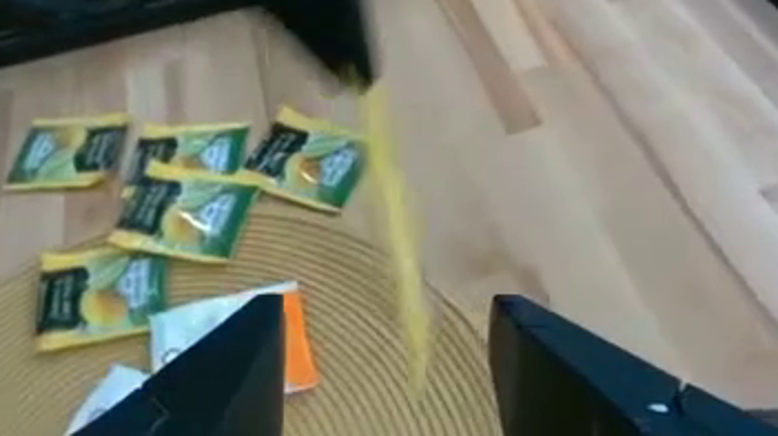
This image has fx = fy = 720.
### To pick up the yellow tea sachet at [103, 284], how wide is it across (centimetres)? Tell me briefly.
The width across the yellow tea sachet at [103, 284] works out to 7.3 centimetres.

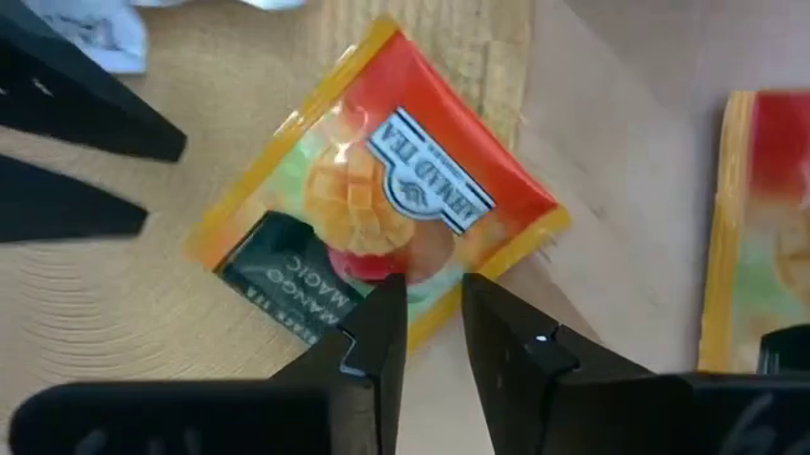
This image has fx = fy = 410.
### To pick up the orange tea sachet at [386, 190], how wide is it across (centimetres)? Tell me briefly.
The width across the orange tea sachet at [386, 190] works out to 7.4 centimetres.

